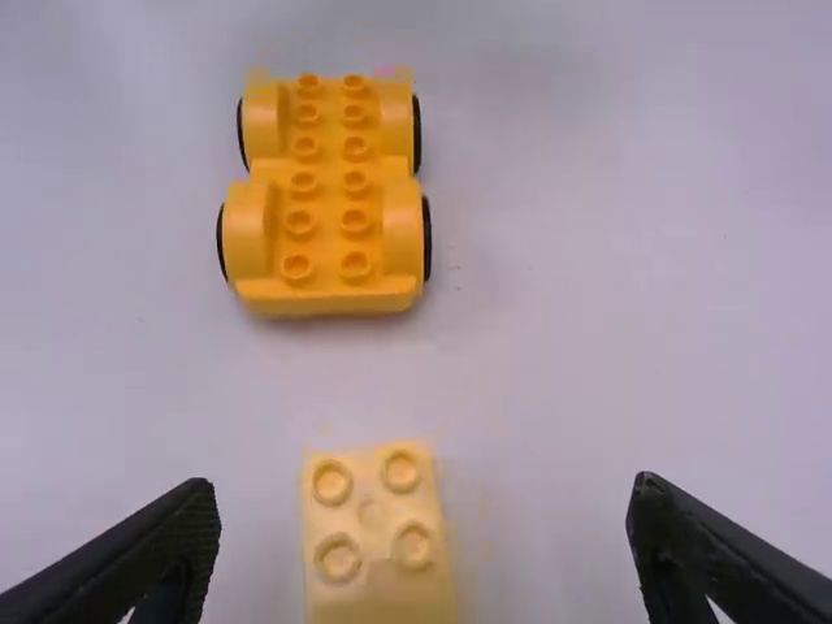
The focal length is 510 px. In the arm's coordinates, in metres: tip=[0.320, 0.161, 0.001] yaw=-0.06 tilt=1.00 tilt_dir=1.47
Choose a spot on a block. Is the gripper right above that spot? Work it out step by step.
Block: pixel (376, 540)
Going straight down, the gripper lands at: (416, 524)
Gap right in the picture: about -0.009 m
Gap up in the picture: about -0.003 m
Picture right, in the arm's axes = (cos(yaw), sin(yaw)) = (cos(-0.06), sin(-0.06)) = (0.998, -0.060)
Picture up, in the arm's axes = (-sin(yaw), cos(yaw)) = (0.060, 0.998)
Move = gap right * picture right + gap up * picture up = -0.009 * (0.998, -0.060) + (-0.003) * (0.060, 0.998) = (-0.009, -0.002) m
New position = tip + move = (0.320, 0.161) + (-0.009, -0.002) = (0.311, 0.159) m
Distance to move = sqrt((-0.009)^2 + (-0.002)^2) = 0.009 m
Lined up (within 0.02 m)? 0.009 < 0.02, so yes
